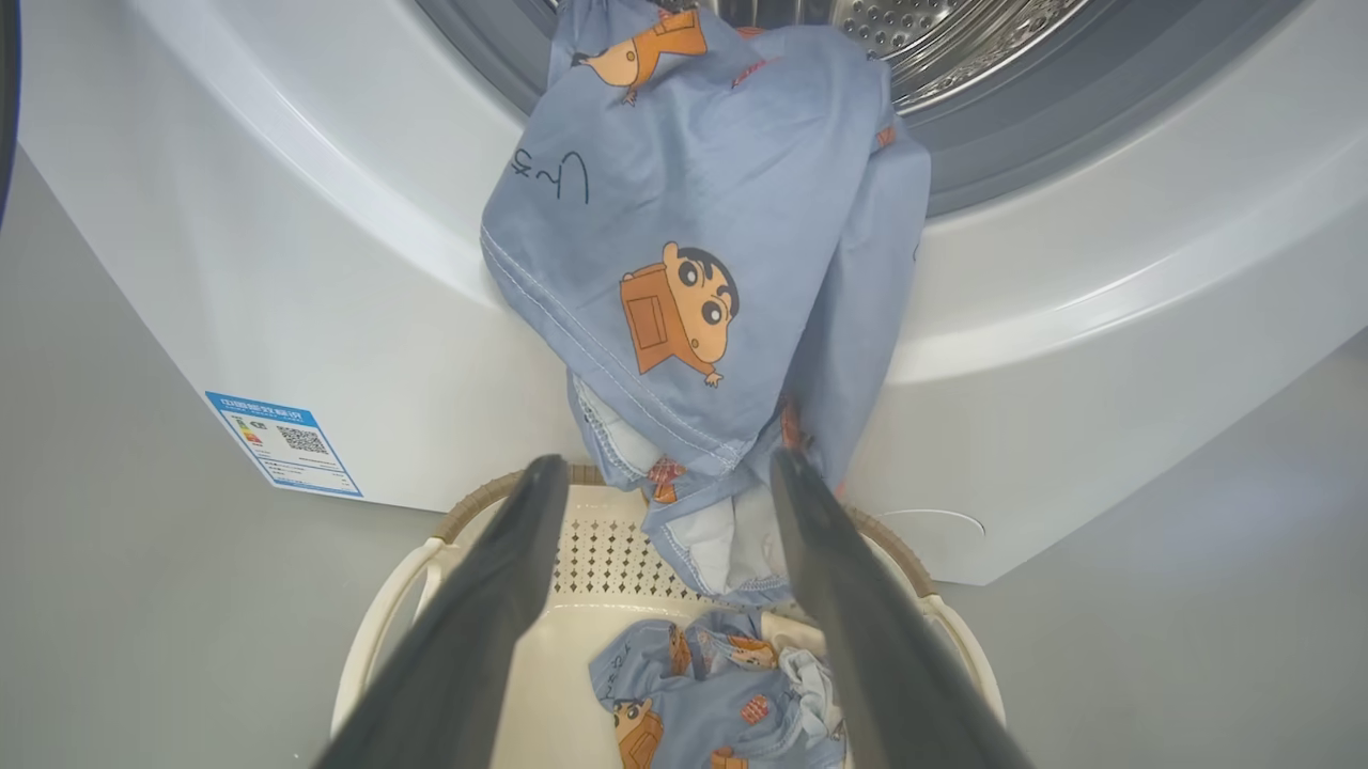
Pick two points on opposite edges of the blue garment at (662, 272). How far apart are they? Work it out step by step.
Actual span ≈ 17.3 cm
Opposite edges: (485, 209), (891, 355)
Apparent span = √((891 - 485)² + (355 - 209)²) = 431 px
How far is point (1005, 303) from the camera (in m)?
0.223
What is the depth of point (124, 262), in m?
0.227
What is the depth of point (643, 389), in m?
0.205
